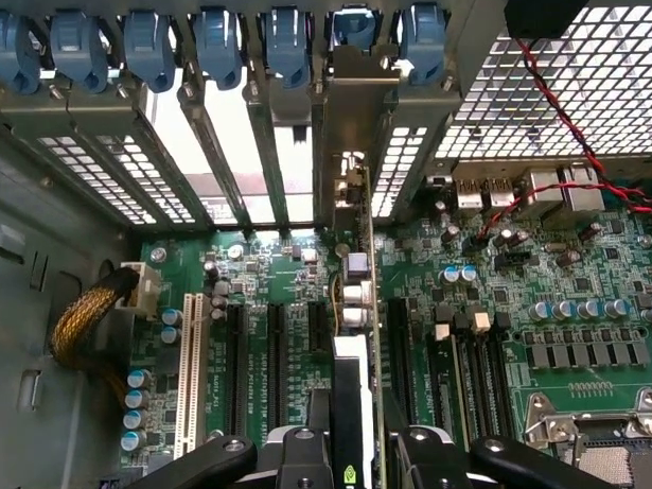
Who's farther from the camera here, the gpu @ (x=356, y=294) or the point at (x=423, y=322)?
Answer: point at (x=423, y=322)
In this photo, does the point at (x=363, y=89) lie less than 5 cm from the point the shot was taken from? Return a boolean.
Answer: False
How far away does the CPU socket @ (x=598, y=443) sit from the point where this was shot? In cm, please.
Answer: 19.7
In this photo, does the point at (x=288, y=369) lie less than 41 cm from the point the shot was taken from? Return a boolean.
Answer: True
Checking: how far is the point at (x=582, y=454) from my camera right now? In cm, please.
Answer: 19.5
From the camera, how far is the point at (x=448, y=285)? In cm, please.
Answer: 22.2
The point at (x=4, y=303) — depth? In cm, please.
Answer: 13.6
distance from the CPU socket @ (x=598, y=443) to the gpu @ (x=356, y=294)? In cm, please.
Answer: 14.6
